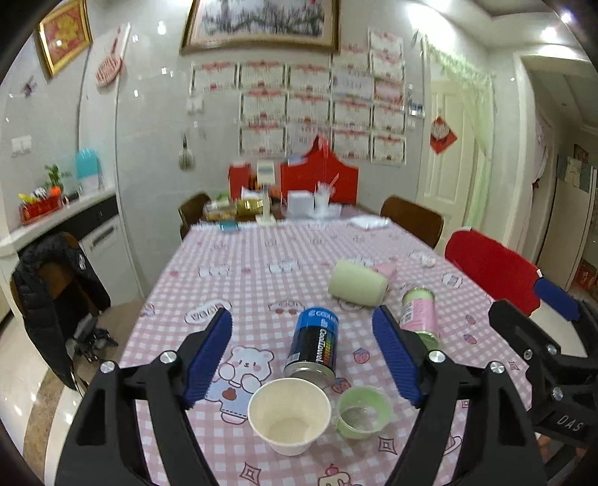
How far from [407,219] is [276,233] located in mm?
643

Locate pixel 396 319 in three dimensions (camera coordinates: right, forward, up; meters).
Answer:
(0.184, 0.402, -0.132)

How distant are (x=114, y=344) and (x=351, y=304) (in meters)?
0.825

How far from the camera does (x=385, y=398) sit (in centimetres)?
21.1

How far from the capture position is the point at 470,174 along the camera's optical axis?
68.52 inches

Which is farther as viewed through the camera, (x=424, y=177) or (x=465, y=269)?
(x=424, y=177)

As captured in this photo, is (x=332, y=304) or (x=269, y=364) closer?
(x=269, y=364)

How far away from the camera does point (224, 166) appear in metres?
1.215

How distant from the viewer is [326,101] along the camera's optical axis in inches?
45.74

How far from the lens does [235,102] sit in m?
1.072

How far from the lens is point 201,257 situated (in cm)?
59.9

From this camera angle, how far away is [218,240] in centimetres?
71.7

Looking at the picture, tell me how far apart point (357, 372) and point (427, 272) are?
1.299ft

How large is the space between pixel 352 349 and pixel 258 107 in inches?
50.35

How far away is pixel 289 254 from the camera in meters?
0.643

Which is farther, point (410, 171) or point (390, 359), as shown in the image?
point (410, 171)

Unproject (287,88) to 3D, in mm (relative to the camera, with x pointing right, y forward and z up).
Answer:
(-75, 1092, 929)

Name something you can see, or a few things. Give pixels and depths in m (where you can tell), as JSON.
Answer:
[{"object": "small green cup", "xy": [362, 411], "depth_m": 0.234}, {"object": "jacket-draped chair", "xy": [52, 295]}, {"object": "large pale green cup", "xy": [357, 288], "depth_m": 0.416}, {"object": "white paper cup", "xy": [289, 415], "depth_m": 0.231}, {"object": "pink checked tablecloth", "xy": [243, 284], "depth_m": 0.496}, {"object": "red chair", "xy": [493, 273], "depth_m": 0.590}]
